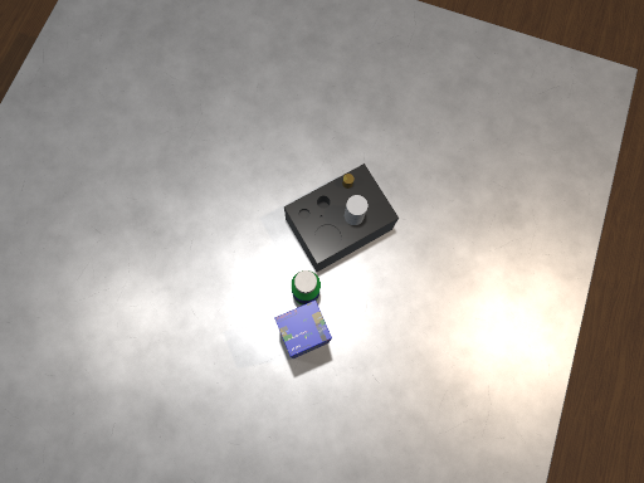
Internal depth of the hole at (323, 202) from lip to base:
2.9 centimetres
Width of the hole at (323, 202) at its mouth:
2.0 centimetres
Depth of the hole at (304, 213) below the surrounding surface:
0.8 centimetres
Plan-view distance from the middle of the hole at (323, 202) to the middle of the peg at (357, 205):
4.9 centimetres
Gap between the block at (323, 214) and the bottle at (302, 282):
1.3 centimetres
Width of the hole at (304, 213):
1.6 centimetres
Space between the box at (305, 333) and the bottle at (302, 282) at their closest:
1.1 centimetres
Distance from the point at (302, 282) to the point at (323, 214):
11.5 centimetres
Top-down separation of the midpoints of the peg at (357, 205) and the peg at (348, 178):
5.1 centimetres
